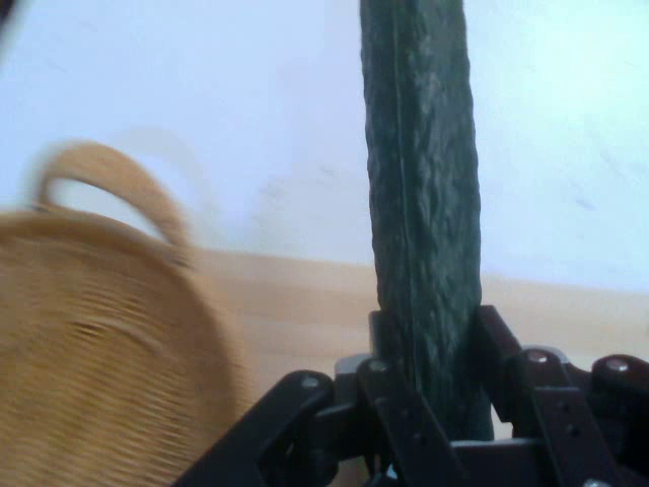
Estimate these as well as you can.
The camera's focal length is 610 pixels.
<question>how much further is the surface at (312, 266) than the cucumber near (424, 222) from the cam
No need to be exact.</question>
<answer>The surface at (312, 266) is 27 cm farther back.</answer>
<question>I want to know how far the surface at (211, 120) is from the camera. No need to be exact.</question>
<answer>The surface at (211, 120) sits about 49 cm away.</answer>
<question>Which is more close to camera, the surface at (192, 436) or the surface at (581, 176)?</question>
<answer>Closer: the surface at (192, 436)</answer>
<question>Looking at this photo, what's the depth of the surface at (63, 357)? No need to be exact.</question>
<answer>Somewhere near 39 cm.</answer>
<question>Say which is nearer to the lens: the surface at (337, 280) or the surface at (68, 62).</question>
<answer>The surface at (337, 280), I think.</answer>
<question>I need the actual distance from the cucumber near (424, 222) to the surface at (192, 436), not the on-screen one. No need to be exact.</question>
<answer>Estimated: 26 cm.</answer>
<question>Find the distance between the surface at (68, 62) and the surface at (581, 176). No need to be exact.</question>
<answer>The distance is about 43 cm.</answer>
